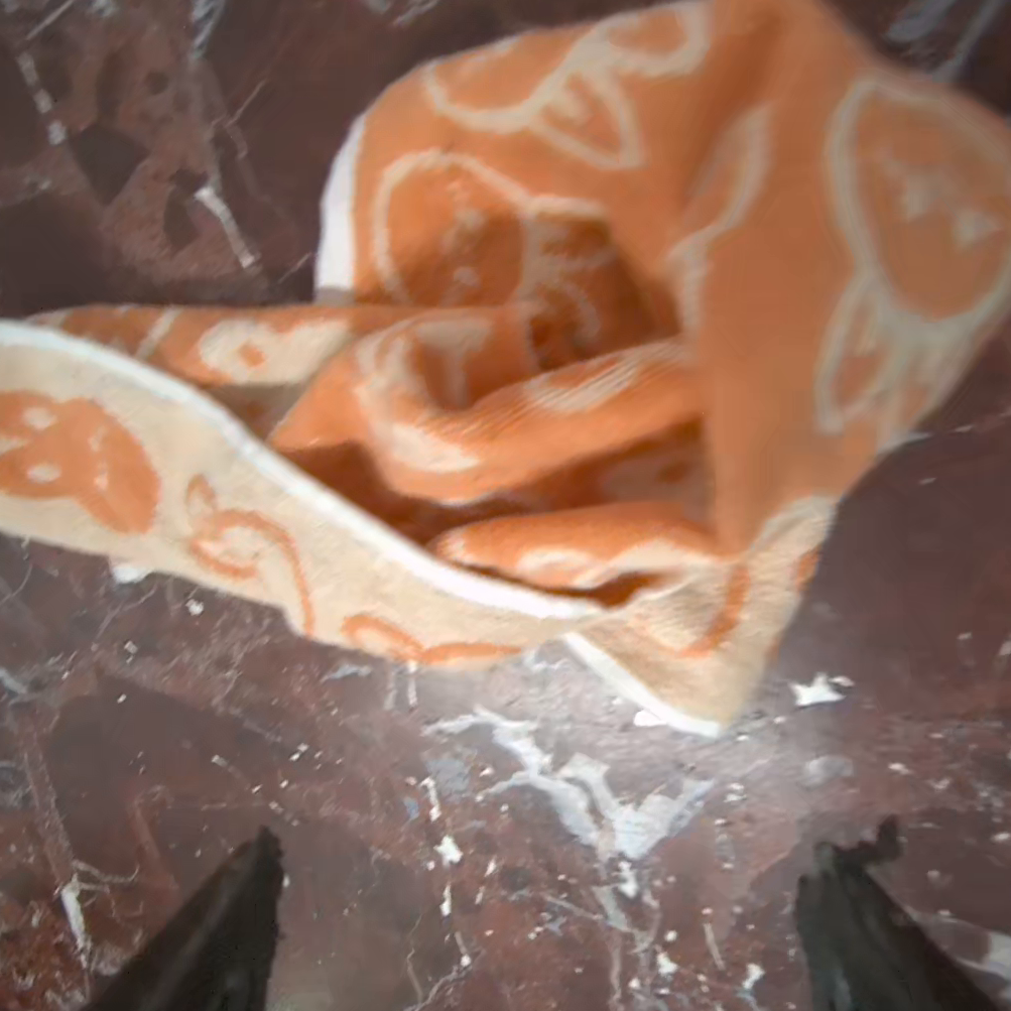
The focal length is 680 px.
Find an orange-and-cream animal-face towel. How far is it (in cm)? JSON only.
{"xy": [684, 240], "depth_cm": 12.3}
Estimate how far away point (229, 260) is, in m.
0.219
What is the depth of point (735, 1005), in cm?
22.6
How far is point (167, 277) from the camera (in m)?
0.228
